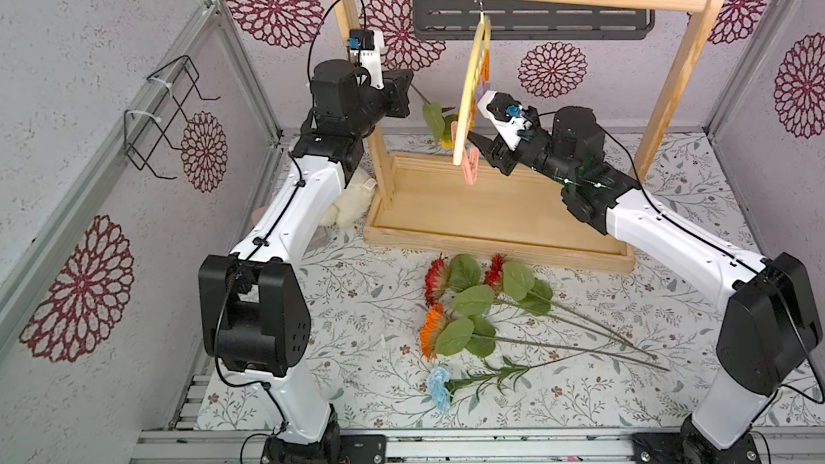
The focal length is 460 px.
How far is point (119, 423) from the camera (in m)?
0.733
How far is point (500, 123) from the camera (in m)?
0.650
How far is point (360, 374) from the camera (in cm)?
84.7
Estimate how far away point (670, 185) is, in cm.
112.7
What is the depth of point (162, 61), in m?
0.832
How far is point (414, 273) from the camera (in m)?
0.980
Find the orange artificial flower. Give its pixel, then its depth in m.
(441, 334), 0.818 m
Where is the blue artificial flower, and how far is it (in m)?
(440, 385), 0.788 m
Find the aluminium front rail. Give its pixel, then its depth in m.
(799, 458), 0.775 m
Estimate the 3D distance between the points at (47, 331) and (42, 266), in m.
0.107
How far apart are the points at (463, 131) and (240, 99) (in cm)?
78.6
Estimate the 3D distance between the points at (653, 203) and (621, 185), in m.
0.052
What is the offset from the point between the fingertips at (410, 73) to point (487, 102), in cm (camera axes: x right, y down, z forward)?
13.2, 8.2, -19.0
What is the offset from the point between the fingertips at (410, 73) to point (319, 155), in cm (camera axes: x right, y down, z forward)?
-9.3, 15.7, -21.4
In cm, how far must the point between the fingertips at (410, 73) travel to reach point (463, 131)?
28.6
